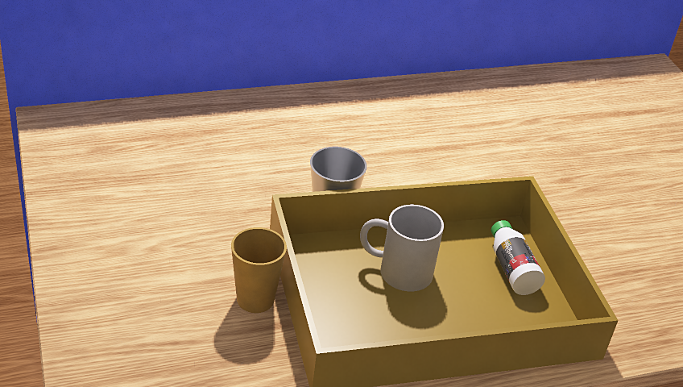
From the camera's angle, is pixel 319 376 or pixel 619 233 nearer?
pixel 319 376

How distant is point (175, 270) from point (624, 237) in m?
0.683

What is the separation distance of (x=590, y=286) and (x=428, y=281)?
22.1 cm

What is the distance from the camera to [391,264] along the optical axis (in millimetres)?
1407

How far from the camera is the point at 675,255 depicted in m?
1.542

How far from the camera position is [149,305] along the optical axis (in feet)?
4.450

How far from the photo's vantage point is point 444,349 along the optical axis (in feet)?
4.170

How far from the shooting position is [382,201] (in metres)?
1.488

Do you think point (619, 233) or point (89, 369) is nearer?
point (89, 369)

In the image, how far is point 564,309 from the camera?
142.4 centimetres

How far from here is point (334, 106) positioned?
69.27 inches

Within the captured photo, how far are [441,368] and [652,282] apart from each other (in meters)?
0.393

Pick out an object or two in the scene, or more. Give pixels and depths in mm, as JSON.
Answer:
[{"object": "cup", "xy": [256, 276], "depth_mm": 1310}, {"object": "mug", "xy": [406, 253], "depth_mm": 1379}]

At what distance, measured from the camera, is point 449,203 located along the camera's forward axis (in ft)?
4.994

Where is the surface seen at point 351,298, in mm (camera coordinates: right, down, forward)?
(14, 144, 1399)

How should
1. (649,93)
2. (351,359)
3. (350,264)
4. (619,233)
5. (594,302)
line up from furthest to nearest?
(649,93), (619,233), (350,264), (594,302), (351,359)

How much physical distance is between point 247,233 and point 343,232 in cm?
20.3

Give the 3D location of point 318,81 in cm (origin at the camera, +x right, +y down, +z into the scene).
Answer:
(-4.1, -19.9, 181.4)
